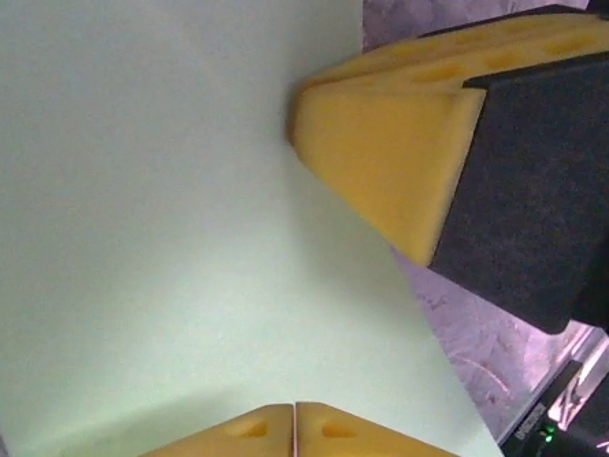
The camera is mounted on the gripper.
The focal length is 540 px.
[request] Quick one: depth of the spot at x=81, y=3? Roughly is fine. Write numbers in words.
[reply] eight centimetres
[request] Which is at a greater distance from the camera, the spot at x=273, y=129 or the spot at x=77, y=303?
[reply] the spot at x=273, y=129
[request] Does the gap between the lens and the spot at x=186, y=19 exceed 7 centimetres? True or false?
[reply] true
[request] Along the viewing direction, how far away is the spot at x=159, y=267? Roughly is fine. Write numbers in words.
[reply] ten centimetres
[request] What's the depth to the spot at x=597, y=289? Roughly is fine. Write numbers in words.
[reply] eleven centimetres
[request] What's the distance from my viewpoint to the spot at x=564, y=223? Roughly is fine. Write numbers in words.
[reply] ten centimetres
